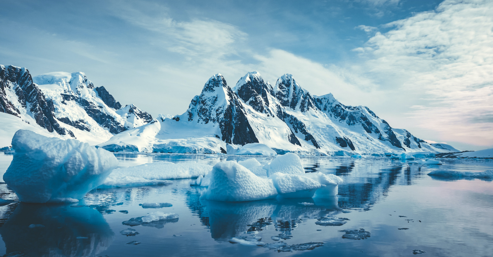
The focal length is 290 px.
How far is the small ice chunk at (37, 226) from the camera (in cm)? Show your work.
Edges: (28, 226), (44, 225)
Actual span ≈ 36.9 cm
Span in the image = √((44 - 28)² + (226 - 225)²) = 16 px
Depth = focal length × actual span / span in the image = 290 × 36.9 / 16 = 668.8 cm
